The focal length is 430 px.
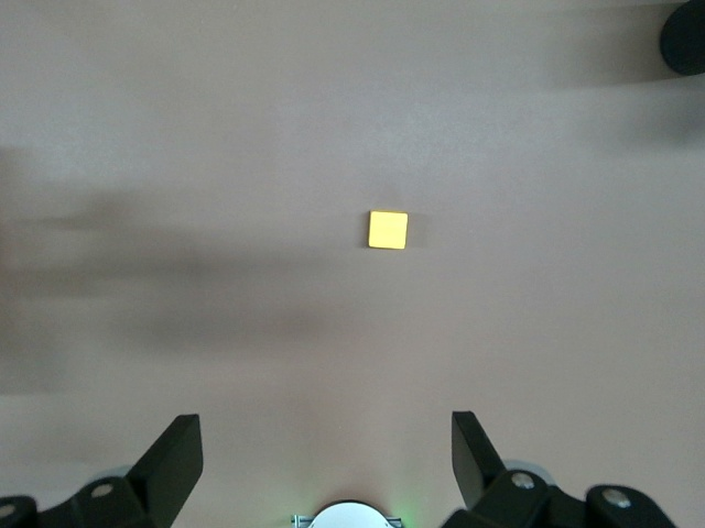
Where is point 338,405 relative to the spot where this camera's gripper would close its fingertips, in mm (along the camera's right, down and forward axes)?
(-16, 167, 527)

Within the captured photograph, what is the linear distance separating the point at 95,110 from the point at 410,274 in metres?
0.52

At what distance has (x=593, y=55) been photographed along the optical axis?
587 mm

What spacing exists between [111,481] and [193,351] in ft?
1.99

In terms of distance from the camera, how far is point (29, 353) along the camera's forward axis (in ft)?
2.23

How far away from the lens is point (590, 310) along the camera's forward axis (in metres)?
0.66

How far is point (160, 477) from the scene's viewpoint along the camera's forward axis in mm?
118

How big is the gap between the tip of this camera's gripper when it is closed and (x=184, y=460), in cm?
5.2

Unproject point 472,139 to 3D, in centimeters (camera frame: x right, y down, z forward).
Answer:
(16.8, -18.2, 61.0)

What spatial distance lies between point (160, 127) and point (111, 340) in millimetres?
342

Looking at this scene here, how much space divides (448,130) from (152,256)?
48.0 cm

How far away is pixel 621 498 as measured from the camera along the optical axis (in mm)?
94

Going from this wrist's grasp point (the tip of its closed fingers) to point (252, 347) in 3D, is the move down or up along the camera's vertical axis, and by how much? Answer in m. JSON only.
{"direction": "down", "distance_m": 0.069}

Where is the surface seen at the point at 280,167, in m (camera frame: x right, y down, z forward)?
(-0.109, -0.143, 0.621)

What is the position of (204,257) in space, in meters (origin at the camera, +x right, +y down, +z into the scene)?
(-0.229, -0.012, 0.646)

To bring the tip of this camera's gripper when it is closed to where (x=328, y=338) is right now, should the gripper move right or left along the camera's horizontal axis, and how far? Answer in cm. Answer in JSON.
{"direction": "left", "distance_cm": 3.1}

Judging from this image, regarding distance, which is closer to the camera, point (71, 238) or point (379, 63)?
point (379, 63)

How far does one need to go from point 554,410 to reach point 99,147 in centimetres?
81.1

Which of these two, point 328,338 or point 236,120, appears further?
point 328,338

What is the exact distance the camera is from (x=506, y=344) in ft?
2.19

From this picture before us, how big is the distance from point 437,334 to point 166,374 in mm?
438

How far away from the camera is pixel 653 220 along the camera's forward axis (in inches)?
24.77

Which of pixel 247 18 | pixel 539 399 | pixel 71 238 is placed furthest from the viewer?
pixel 539 399

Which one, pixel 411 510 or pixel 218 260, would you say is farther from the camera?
pixel 411 510

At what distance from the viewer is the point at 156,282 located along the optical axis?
0.65m

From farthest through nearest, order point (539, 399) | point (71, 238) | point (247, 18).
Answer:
point (539, 399) → point (71, 238) → point (247, 18)

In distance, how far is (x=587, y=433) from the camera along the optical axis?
0.70 m
